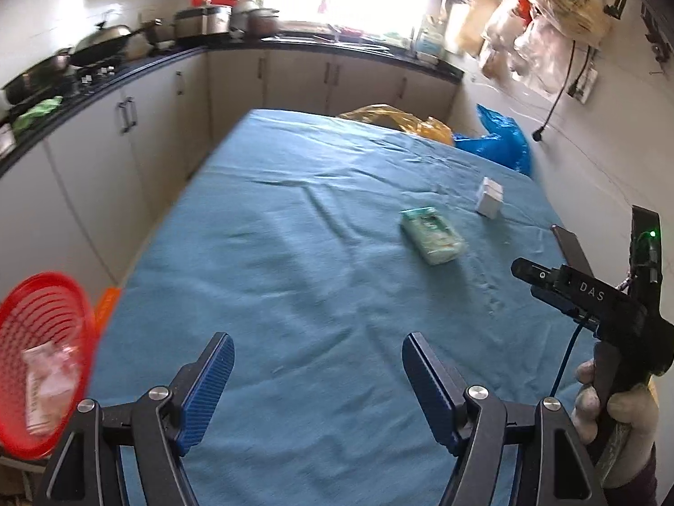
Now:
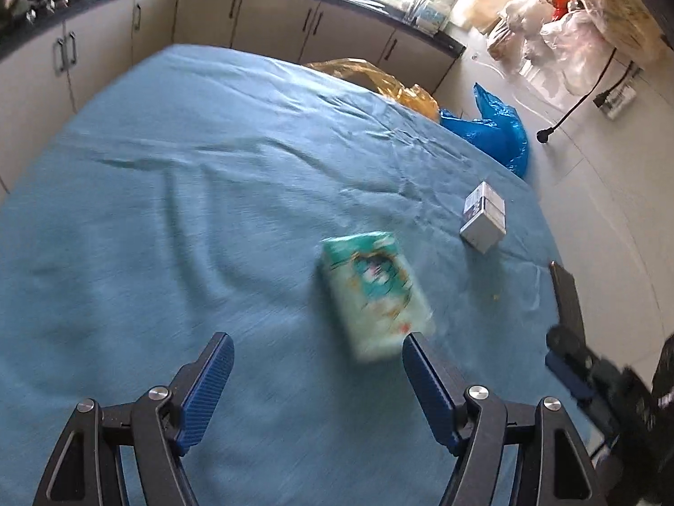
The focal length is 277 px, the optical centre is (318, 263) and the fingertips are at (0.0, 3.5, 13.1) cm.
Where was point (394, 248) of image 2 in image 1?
[438, 213]
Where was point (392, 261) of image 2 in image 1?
[438, 219]
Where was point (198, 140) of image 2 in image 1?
[312, 170]
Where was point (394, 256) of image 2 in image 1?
[439, 217]
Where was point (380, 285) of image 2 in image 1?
[435, 228]
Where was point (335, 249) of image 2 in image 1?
[407, 214]
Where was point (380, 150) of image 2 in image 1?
[417, 169]
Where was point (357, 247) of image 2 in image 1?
[418, 213]
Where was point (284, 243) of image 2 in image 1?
[380, 217]
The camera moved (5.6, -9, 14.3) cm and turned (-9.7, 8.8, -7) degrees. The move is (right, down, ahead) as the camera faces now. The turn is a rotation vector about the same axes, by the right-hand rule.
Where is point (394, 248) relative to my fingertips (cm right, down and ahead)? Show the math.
Match in image 1: (438, 213)
Lens distortion: small
Corrected for the turn = (438, 213) rotated by (9.7, -8.8, 7) degrees = (402, 179)
Disparity in y = 179 - 248 = -69 px
Pixels from centre = 179 - 263 = -84 px
Depth = (focal length * move down - pixels from centre * move ahead) / disparity = (277 * (-9) - (-84) * 14.3) / (-69) = (-2493 - (-1201.2)) / (-69) = -1291.8 / (-69) = 18.7 cm
Right of the camera = (x - centre x) * depth / focal length = (394 - 318) * 18.7 / 277 = 5.1 cm
Down from the camera = (y - centre y) * depth / focal length = (248 - 263) * 18.7 / 277 = -1.0 cm
From the fingertips = (right, down, depth) - fingertips = (5.1, -1.0, 18.7) - (0.0, 3.5, 13.1) = (5.1, -4.5, 5.6) cm
Would the fingertips close on that exact spot? no
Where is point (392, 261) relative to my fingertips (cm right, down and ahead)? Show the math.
Match in image 1: (438, 219)
Lens distortion: small
Corrected for the turn = (438, 219) rotated by (9.7, -8.8, 7) degrees = (401, 185)
Disparity in y = 185 - 261 = -76 px
Pixels from centre = 185 - 263 = -78 px
Depth = (focal length * move down - pixels from centre * move ahead) / disparity = (277 * (-9) - (-78) * 14.3) / (-76) = (-2493 - (-1115.4)) / (-76) = -1377.6 / (-76) = 18.1 cm
Right of the camera = (x - centre x) * depth / focal length = (392 - 318) * 18.1 / 277 = 4.8 cm
Down from the camera = (y - centre y) * depth / focal length = (261 - 263) * 18.1 / 277 = -0.1 cm
From the fingertips = (right, down, depth) - fingertips = (4.8, -0.1, 18.1) - (0.0, 3.5, 13.1) = (4.8, -3.6, 5.0) cm
Would the fingertips close on that exact spot? no
